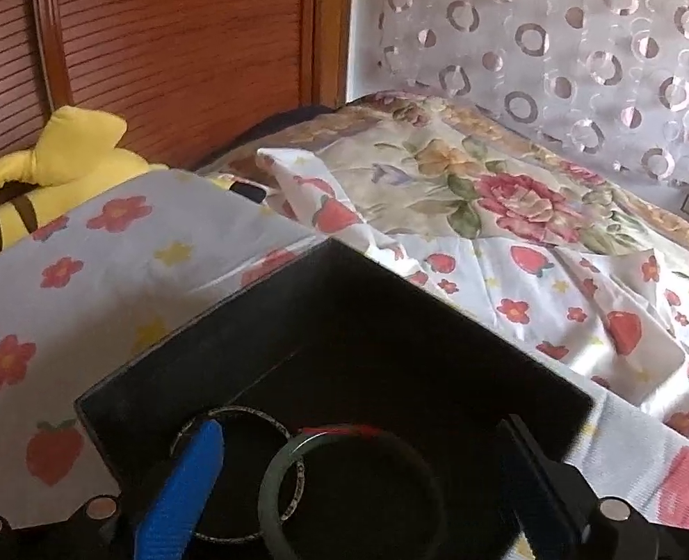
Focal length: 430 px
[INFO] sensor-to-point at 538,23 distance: 141 cm
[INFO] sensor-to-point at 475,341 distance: 15 cm
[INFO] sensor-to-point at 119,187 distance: 34 cm
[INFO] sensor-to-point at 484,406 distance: 15 cm
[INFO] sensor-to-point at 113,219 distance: 30 cm
